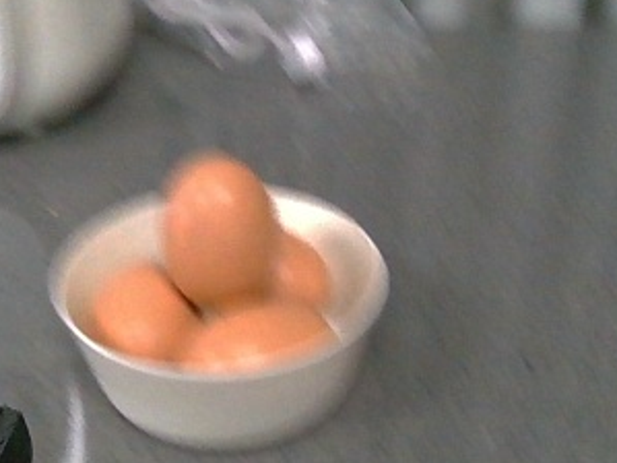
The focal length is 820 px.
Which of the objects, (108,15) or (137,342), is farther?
(108,15)

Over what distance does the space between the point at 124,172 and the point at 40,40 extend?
9.7 centimetres

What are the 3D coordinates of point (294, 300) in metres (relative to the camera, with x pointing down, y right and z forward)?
(0.023, -0.005, 0.276)

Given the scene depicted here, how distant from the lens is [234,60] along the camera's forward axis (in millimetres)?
513

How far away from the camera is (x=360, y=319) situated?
0.867 feet

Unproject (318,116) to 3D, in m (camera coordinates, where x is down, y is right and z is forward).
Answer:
(-0.066, 0.006, 0.478)

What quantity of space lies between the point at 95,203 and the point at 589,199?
232mm

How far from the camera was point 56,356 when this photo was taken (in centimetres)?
28.5

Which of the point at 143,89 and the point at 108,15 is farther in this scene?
the point at 108,15

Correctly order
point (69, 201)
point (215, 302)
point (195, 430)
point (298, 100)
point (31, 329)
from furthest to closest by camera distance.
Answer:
1. point (298, 100)
2. point (69, 201)
3. point (31, 329)
4. point (215, 302)
5. point (195, 430)

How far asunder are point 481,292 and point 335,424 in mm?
93

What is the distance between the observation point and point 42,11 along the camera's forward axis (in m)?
0.446

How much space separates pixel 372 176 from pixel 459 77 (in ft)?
0.494

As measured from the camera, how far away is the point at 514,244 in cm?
35.1

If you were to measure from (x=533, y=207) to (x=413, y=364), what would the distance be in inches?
5.04

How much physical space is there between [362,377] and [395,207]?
121mm

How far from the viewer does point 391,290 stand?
318mm

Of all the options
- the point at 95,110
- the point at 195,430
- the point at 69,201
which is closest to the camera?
the point at 195,430

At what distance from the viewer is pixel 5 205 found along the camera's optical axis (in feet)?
1.238

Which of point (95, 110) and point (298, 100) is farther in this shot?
point (298, 100)

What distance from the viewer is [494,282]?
1.071ft

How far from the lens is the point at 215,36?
53.0cm

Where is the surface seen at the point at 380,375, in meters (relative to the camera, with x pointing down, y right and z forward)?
(0.049, 0.024, 0.278)
